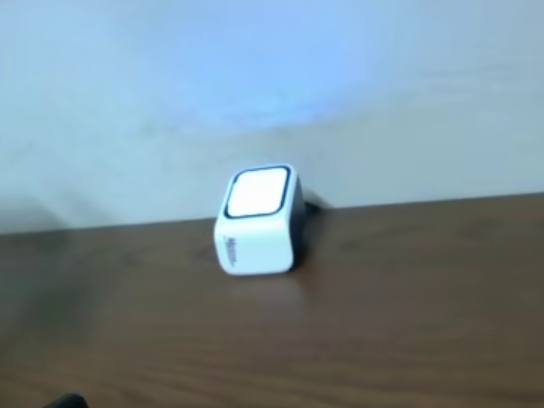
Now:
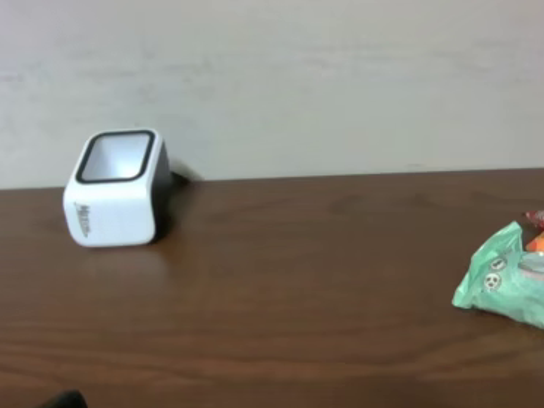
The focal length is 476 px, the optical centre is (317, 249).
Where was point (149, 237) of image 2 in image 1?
[288, 266]
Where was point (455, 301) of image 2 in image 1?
out of view
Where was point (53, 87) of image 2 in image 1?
[202, 131]
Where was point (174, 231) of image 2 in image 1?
[310, 259]
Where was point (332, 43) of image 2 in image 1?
[459, 68]
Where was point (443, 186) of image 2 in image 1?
out of view
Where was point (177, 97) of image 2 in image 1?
[308, 132]
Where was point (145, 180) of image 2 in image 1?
[284, 213]
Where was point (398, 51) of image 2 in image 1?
[529, 69]
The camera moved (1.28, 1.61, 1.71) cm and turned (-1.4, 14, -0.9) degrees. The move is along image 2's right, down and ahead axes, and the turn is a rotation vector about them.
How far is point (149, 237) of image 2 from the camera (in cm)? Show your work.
In image 1: (288, 266)
Lens distortion: small
With the camera's turn undone = (288, 266) rotated by (1.4, -14, 0.9) degrees = (167, 253)
Shift in x = 167 - 149 = 18 px
Pixels from centre = 167 - 317 = -150 px
Depth = (focal length · move right - pixels from centre · move ahead) / shift = (476 · 1.28 - (-150) · 1.71) / 18 = (609.28 - (-256.5)) / 18 = 865.78 / 18 = 48.1 cm
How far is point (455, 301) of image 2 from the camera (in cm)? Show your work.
In image 1: out of view, so can't triangulate
Depth by eye ≈ 36.8 cm
